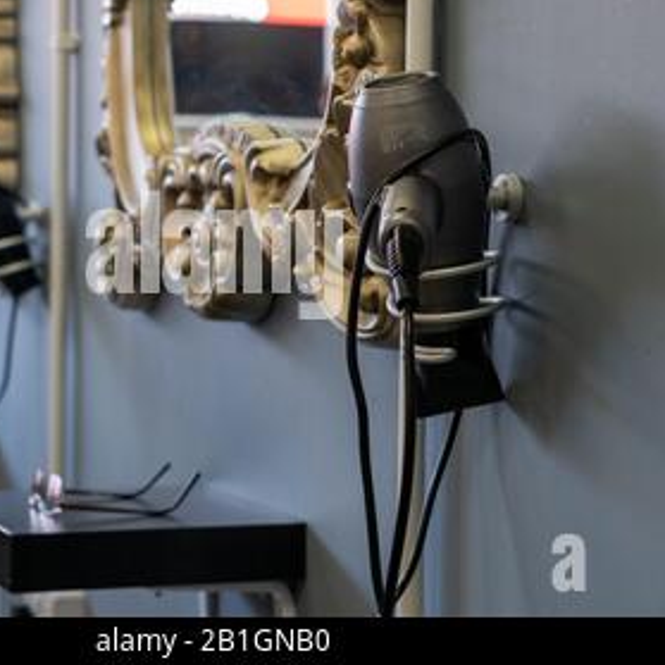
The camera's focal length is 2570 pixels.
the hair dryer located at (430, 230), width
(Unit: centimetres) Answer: I'd say 8 cm.
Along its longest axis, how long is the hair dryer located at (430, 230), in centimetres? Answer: I make the hair dryer located at (430, 230) about 22 cm.
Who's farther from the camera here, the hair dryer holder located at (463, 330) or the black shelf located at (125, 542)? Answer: I'd go with the black shelf.
